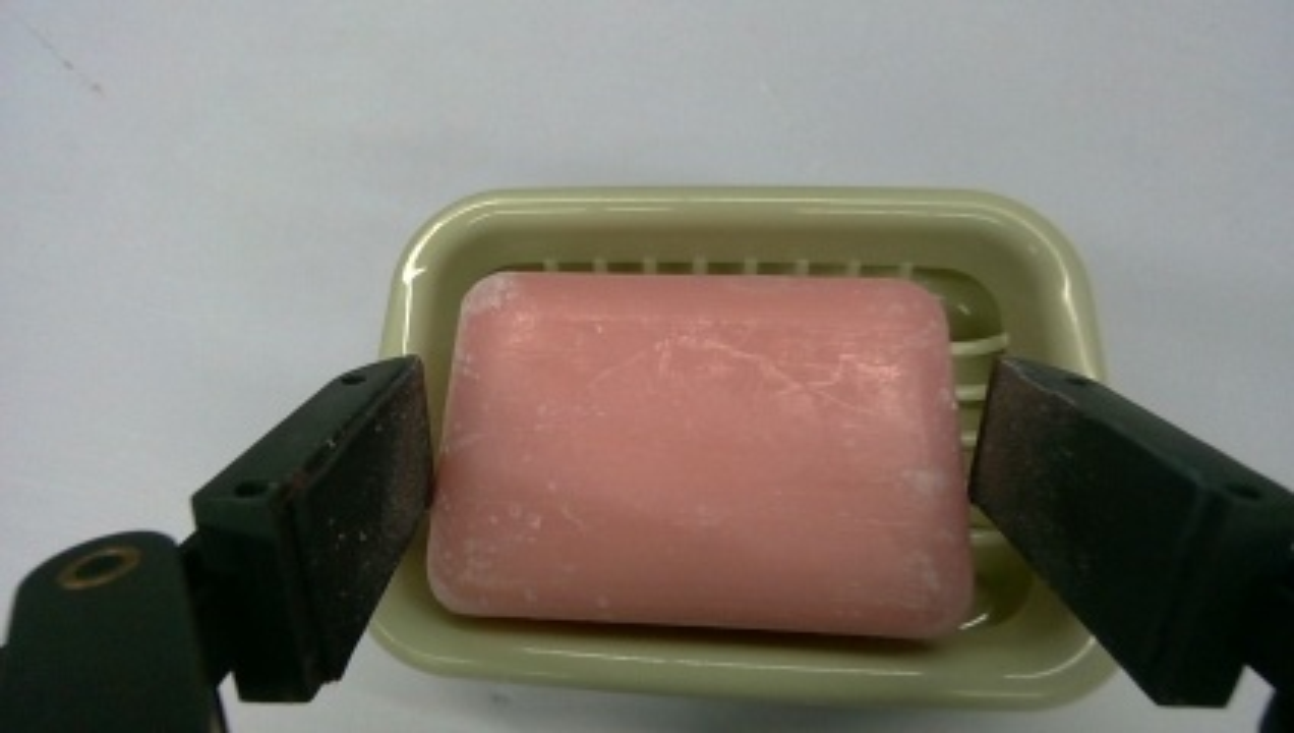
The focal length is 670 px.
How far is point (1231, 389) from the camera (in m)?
0.135
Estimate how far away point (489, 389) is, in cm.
10.0
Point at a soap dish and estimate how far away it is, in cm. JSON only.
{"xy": [959, 239], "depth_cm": 11.8}
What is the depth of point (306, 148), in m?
0.171
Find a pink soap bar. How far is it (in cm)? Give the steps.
Position in the image: (697, 477)
Edge pixels: (697, 623), (715, 275)
Size in pixels = √((715 - 697)² + (623 - 275)²) = 348 px
Physical size ≈ 5.2 cm
Depth = focal length × physical size / size in pixels = 670 × 5.2 / 348 = 10.0 cm
